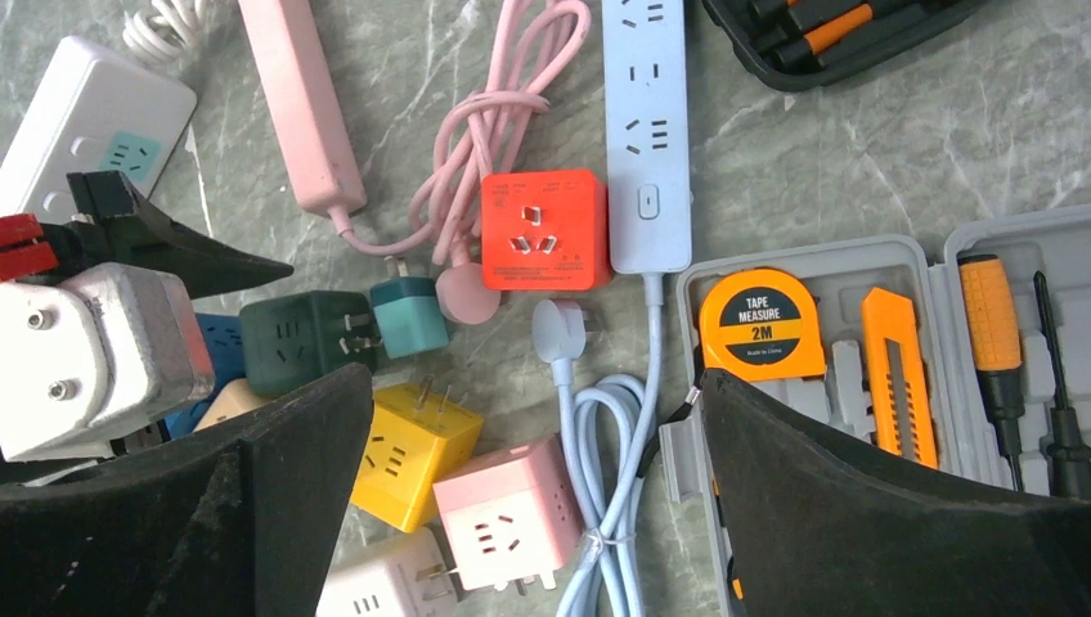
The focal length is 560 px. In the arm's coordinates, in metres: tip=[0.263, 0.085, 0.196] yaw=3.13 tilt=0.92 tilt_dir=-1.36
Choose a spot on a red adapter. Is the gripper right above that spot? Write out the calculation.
Red adapter: at (543, 206)
Where the gripper would land: (638, 344)
Offset right in the picture ~ -0.038 m
Offset up in the picture ~ 0.072 m
Picture right, in the arm's axes = (cos(yaw), sin(yaw)) = (cos(3.13), sin(3.13)) = (-1.000, 0.012)
Picture up, in the arm's axes = (-sin(yaw), cos(yaw)) = (-0.012, -1.000)
Move = offset right * picture right + offset up * picture up = -0.038 * (-1.000, 0.012) + 0.072 * (-0.012, -1.000) = (0.037, -0.072) m
New position = tip + move = (0.263, 0.085) + (0.037, -0.072) = (0.300, 0.013) m
Length of the move = sqrt(0.037**2 + (-0.072)**2) = 0.081 m
Lined up (within 0.02 m)? 0.081 >= 0.02, so no
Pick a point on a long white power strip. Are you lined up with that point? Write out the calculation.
Long white power strip: at (111, 109)
Where the gripper would land: (638, 344)
Offset right in the picture ~ -0.332 m
Offset up in the picture ~ 0.150 m
Picture right, in the arm's axes = (cos(yaw), sin(yaw)) = (cos(3.13), sin(3.13)) = (-1.000, 0.012)
Picture up, in the arm's axes = (-sin(yaw), cos(yaw)) = (-0.012, -1.000)
Move = offset right * picture right + offset up * picture up = -0.332 * (-1.000, 0.012) + 0.150 * (-0.012, -1.000) = (0.330, -0.154) m
New position = tip + move = (0.263, 0.085) + (0.330, -0.154) = (0.593, -0.069) m
Length of the move = sqrt(0.330**2 + (-0.154)**2) = 0.364 m
Lined up (within 0.02 m)? 0.364 >= 0.02, so no
